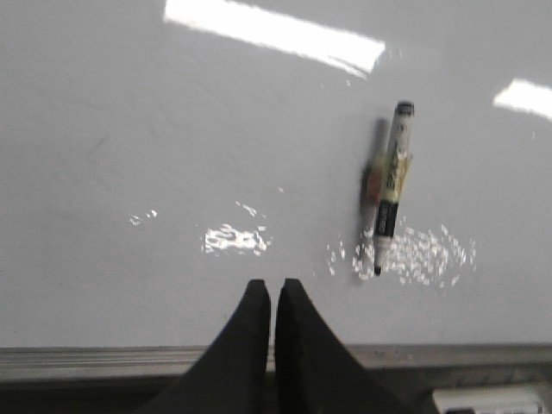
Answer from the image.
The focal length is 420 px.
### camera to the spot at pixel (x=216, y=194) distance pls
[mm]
290 mm

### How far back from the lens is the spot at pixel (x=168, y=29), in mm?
282 mm

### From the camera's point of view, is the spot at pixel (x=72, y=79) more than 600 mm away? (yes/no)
No

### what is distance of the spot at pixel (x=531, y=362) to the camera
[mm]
393 mm

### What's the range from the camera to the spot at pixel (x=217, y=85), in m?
0.293 m

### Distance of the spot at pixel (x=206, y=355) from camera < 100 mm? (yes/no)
Yes

